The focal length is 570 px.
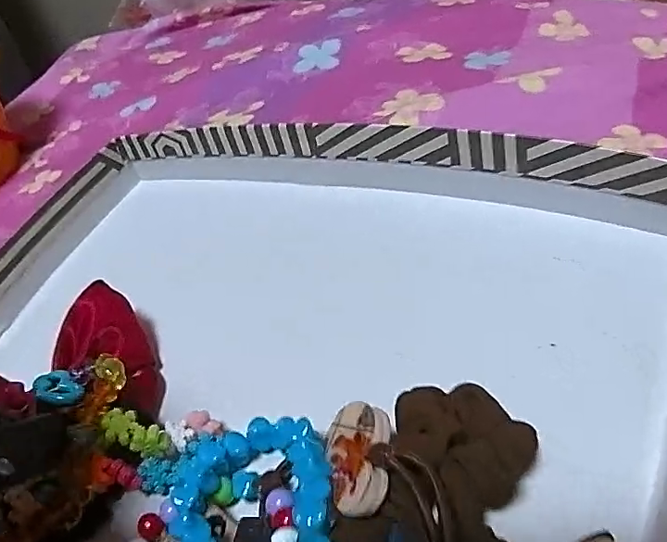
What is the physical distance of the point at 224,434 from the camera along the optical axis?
181mm

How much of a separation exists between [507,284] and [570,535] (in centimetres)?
10.0

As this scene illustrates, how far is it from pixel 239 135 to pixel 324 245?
8.5 centimetres

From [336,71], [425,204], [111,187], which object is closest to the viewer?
[425,204]

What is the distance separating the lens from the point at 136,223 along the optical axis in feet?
1.047

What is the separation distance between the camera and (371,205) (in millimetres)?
268

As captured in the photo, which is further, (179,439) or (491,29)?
(491,29)

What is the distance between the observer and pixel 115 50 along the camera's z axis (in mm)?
653

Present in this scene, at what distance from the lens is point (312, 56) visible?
0.457m

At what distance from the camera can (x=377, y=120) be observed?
1.136ft

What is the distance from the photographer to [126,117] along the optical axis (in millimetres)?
479

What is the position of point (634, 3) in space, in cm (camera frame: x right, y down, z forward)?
(28.4, -27.5, 45.7)

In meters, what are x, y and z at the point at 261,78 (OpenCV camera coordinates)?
(-0.058, -0.165, 0.463)

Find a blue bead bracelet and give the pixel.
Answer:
(258, 475)

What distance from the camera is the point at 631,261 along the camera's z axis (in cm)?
20.5

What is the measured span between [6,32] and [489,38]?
126.6 cm

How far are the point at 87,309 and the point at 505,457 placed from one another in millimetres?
174

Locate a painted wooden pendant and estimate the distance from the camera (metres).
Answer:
[360,443], 0.146 metres

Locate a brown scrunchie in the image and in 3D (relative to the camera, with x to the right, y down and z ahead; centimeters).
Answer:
(462, 438), at (3.5, 4.4, 14.5)
